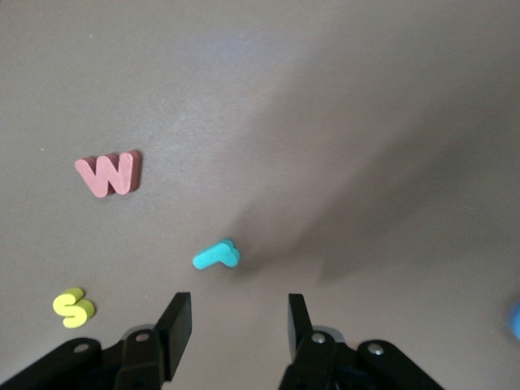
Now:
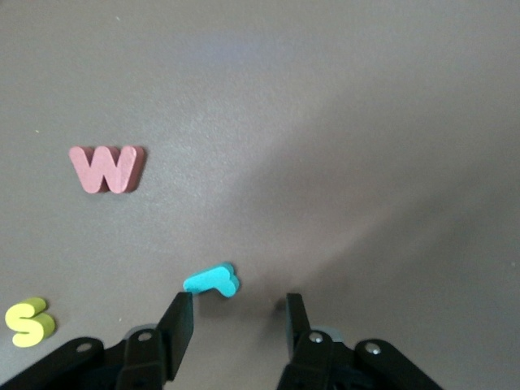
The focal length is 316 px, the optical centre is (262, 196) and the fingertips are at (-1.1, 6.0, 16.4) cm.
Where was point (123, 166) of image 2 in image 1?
[124, 170]
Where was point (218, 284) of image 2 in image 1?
[222, 258]
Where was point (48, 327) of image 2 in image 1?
[89, 309]
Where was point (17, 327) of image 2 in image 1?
[64, 312]
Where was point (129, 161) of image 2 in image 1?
[128, 165]
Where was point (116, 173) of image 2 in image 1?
[119, 177]
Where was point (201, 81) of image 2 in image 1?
[178, 84]
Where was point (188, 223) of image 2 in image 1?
[189, 210]
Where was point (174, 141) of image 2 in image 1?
[163, 142]
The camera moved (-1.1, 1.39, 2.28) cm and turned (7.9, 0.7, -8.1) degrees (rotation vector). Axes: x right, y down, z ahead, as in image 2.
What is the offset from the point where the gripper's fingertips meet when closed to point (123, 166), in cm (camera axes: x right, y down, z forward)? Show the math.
In image 1: (124, 170)
Lens distortion: small
Corrected for the turn = (124, 170) rotated by (-7.9, -0.7, 8.1) degrees = (122, 194)
Shift in y = 194 - 166 = 28 px
Pixels from centre = 194 - 196 = -2 px
Depth = (focal length * move down - pixels from centre * move ahead) / shift = (316 * 1.39 - (-2) * 2.28) / 28 = (439.24 - (-4.56)) / 28 = 443.8 / 28 = 15.8 cm
Right of the camera = (x - centre x) * depth / focal length = (123 - 262) * 15.8 / 316 = -7.0 cm
Down from the camera = (y - centre y) * depth / focal length = (166 - 196) * 15.8 / 316 = -1.5 cm
From the fingertips = (right, down, depth) - fingertips = (-7.0, -1.5, 15.8) - (-1.1, 6.0, 16.4) = (-5.9, -7.5, -0.6) cm
Between the fingers? no
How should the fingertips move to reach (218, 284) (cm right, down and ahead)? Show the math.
In image 1: (222, 258)
Lens distortion: small
Corrected for the turn = (222, 258) rotated by (-7.9, -0.7, 8.1) degrees = (205, 298)
Shift in y = 298 - 284 = 14 px
Pixels from centre = 298 - 196 = 102 px
Depth = (focal length * move down - pixels from centre * move ahead) / shift = (316 * 1.39 - 102 * 2.28) / 14 = (439.24 - 232.56) / 14 = 206.68 / 14 = 14.8 cm
Right of the camera = (x - centre x) * depth / focal length = (218 - 262) * 14.8 / 316 = -2.1 cm
Down from the camera = (y - centre y) * depth / focal length = (284 - 196) * 14.8 / 316 = 4.1 cm
From the fingertips = (right, down, depth) - fingertips = (-2.1, 4.1, 14.8) - (-1.1, 6.0, 16.4) = (-1.0, -1.9, -1.6) cm
Between the fingers? no
